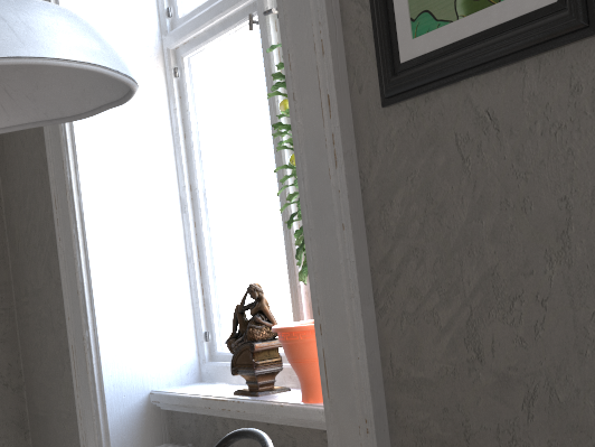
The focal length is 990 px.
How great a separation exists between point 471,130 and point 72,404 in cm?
231

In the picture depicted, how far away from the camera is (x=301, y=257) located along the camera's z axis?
104 inches

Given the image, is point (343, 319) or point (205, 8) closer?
point (343, 319)

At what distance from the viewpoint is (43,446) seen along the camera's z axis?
154 inches

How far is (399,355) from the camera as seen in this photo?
1940mm

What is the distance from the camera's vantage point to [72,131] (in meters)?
3.35

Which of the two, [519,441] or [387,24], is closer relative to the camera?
[519,441]

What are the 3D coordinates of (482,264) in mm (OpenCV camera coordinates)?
(321, 73, 1731)

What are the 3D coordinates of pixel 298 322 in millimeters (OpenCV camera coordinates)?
(1, 273, 2734)

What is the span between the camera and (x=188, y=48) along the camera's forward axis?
345cm

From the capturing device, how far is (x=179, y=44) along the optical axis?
3.47 metres

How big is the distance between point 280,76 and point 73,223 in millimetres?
1054

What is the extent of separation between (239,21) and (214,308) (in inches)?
38.7

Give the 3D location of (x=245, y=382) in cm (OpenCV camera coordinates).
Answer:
(-16, 47, 293)

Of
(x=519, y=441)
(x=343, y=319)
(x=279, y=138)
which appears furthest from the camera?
(x=279, y=138)

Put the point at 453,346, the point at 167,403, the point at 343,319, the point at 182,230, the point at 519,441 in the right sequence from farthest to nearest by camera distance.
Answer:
1. the point at 182,230
2. the point at 167,403
3. the point at 343,319
4. the point at 453,346
5. the point at 519,441

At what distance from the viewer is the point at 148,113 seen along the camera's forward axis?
3491mm

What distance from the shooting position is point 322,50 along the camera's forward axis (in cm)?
203

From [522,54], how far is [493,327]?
1.51 feet

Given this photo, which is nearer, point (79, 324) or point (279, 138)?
point (279, 138)

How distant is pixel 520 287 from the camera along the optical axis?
65.3 inches

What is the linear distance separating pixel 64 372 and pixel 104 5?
133 centimetres

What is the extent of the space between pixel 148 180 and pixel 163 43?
0.50 meters
